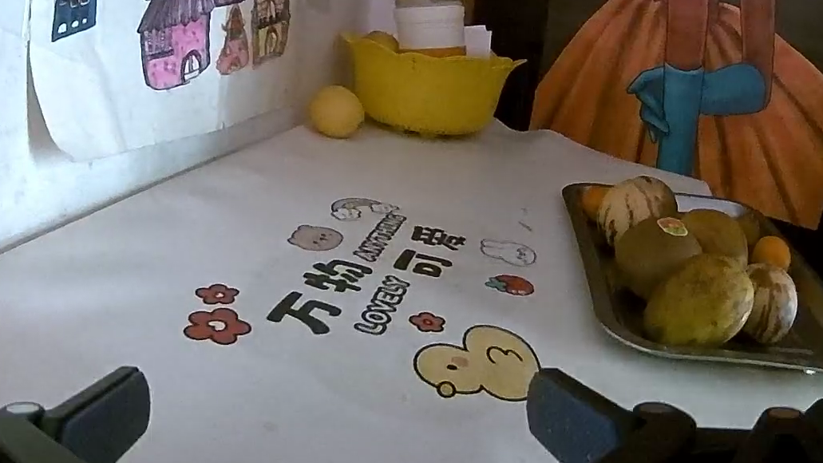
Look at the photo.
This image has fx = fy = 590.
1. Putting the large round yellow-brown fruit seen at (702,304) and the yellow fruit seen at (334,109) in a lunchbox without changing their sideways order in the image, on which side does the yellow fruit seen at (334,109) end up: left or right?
left
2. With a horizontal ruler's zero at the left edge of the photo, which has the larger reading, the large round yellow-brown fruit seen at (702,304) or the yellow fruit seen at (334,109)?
the large round yellow-brown fruit
